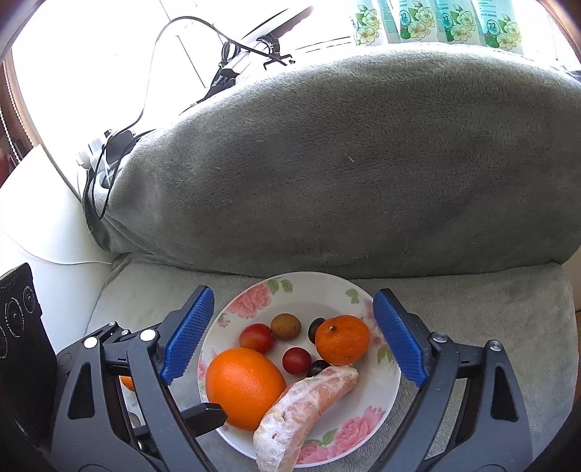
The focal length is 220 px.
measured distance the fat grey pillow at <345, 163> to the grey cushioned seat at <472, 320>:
17.4 centimeters
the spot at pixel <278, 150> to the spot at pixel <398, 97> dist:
7.5 centimeters
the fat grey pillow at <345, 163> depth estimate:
12.3 centimeters
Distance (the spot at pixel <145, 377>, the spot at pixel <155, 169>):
16.2 centimeters
